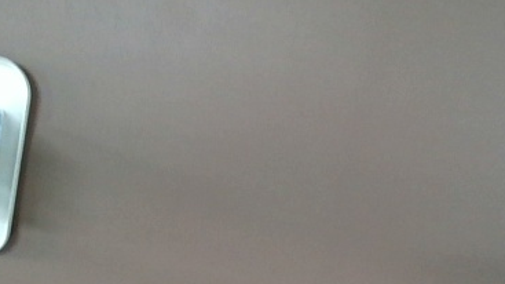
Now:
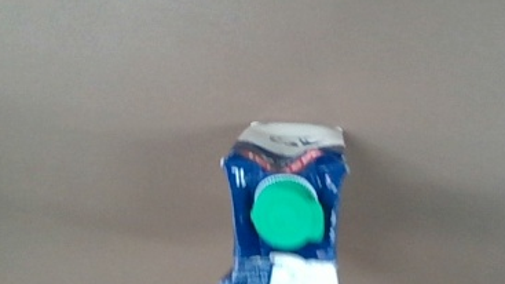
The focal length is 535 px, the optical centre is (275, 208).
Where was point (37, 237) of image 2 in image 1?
[122, 207]
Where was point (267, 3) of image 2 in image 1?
[322, 17]
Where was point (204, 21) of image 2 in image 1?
[270, 31]
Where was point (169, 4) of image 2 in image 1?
[243, 17]
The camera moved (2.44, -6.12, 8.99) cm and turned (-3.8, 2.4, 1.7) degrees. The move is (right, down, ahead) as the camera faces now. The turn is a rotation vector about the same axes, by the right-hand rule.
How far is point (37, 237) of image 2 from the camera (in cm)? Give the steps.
Match in image 1: (122, 207)
Lens distortion: small
Without the rotation = (122, 207) rotated by (3.8, -2.4, -1.7) degrees = (97, 176)
Disparity in y = 176 - 237 = -61 px
Pixels from centre = 176 - 208 = -32 px
Depth = (focal length * move down - pixels from centre * move ahead) / disparity = (535 * (-6.12) - (-32) * 8.99) / (-61) = (-3274.2 - (-287.68)) / (-61) = -2986.52 / (-61) = 49.0 cm
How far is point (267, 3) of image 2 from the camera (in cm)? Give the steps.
Match in image 1: (322, 17)
Lens distortion: small
Without the rotation = (322, 17) rotated by (3.8, -2.4, -1.7) degrees = (294, -24)
Disparity in x = 294 - 267 = 27 px
Pixels from centre = 294 - 275 = 19 px
Depth = (focal length * move right - pixels from centre * move ahead) / disparity = (535 * 2.44 - 19 * 8.99) / 27 = (1305.4 - 170.81) / 27 = 1134.59 / 27 = 42.0 cm
